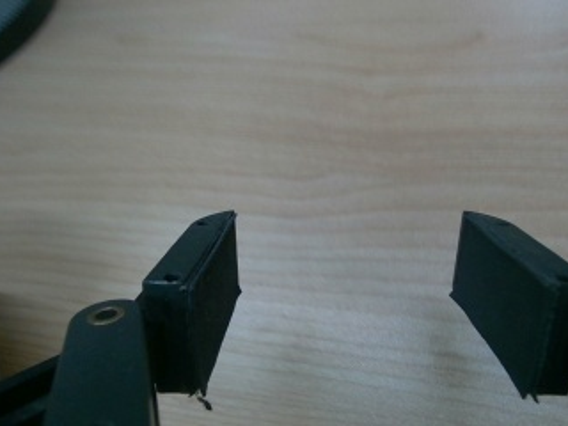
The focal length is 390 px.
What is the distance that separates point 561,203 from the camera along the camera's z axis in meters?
0.136

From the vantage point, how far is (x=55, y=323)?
15.7 centimetres

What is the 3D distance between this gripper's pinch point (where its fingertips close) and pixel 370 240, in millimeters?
38

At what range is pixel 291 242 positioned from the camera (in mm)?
152

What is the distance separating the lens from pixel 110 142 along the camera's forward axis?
0.666ft

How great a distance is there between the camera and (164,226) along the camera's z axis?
0.555 ft

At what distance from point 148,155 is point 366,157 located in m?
0.105

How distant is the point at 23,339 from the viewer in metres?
0.156

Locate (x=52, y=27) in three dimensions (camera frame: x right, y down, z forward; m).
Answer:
(-0.158, -0.127, 0.275)

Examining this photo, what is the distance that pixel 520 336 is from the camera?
71mm

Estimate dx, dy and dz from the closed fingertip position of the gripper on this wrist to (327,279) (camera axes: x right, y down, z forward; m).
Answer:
(-0.001, 0.018, 0.030)

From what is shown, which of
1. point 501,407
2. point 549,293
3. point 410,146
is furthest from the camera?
point 410,146

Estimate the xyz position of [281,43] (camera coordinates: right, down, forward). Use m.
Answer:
(-0.001, -0.095, 0.217)

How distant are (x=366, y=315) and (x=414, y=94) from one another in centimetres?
10.7

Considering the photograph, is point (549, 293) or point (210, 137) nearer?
point (549, 293)

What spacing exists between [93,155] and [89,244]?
52 mm

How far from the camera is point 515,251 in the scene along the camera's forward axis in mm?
74

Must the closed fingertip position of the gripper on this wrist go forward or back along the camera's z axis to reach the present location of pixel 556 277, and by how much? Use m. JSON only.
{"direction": "back", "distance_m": 0.048}

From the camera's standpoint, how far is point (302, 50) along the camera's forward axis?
0.210m

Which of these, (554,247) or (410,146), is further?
(410,146)

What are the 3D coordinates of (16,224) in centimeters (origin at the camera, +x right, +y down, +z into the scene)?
(-12.4, 0.5, 18.8)

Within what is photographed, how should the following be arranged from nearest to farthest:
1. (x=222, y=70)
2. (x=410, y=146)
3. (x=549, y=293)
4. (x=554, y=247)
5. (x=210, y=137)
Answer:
(x=549, y=293) < (x=554, y=247) < (x=410, y=146) < (x=210, y=137) < (x=222, y=70)

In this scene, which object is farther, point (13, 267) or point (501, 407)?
point (13, 267)

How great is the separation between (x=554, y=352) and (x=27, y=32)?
33.3 centimetres

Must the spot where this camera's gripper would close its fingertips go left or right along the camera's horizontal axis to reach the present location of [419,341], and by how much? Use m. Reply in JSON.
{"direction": "right", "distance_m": 0.027}

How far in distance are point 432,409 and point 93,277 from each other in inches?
5.38

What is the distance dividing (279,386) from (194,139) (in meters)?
0.121
